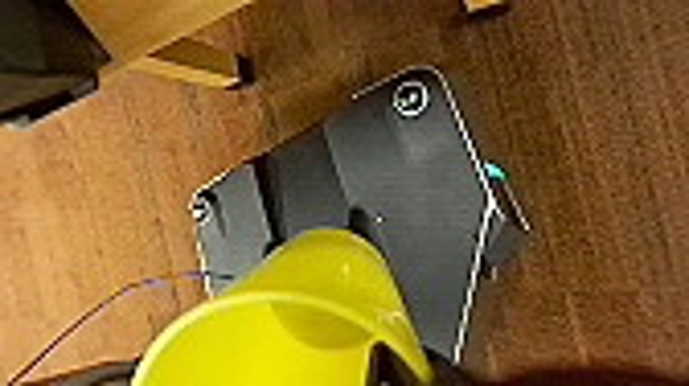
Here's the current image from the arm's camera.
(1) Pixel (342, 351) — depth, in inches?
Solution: 6 in or so.
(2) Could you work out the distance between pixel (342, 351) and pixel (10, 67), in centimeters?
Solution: Roughly 43 cm in a straight line.
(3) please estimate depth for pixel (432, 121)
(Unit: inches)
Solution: Looks like 22 in.
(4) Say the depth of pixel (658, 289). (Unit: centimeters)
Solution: The camera is 68 cm from pixel (658, 289).
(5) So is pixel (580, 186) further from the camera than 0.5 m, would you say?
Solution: yes
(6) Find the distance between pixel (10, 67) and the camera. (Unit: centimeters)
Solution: Looks like 36 cm.
